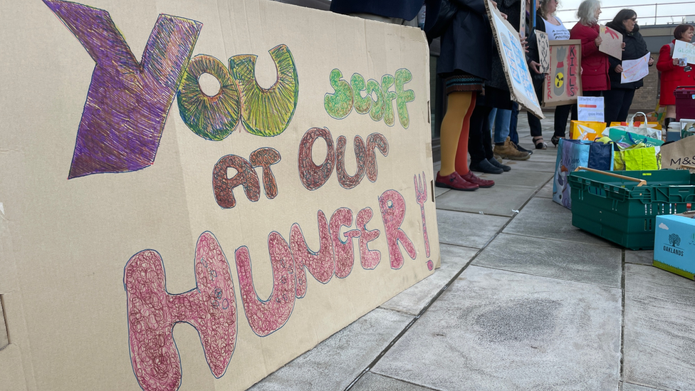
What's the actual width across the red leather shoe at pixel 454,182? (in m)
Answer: 0.10 m
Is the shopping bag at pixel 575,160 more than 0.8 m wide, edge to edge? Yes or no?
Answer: no
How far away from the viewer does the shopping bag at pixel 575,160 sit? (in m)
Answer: 3.91 m
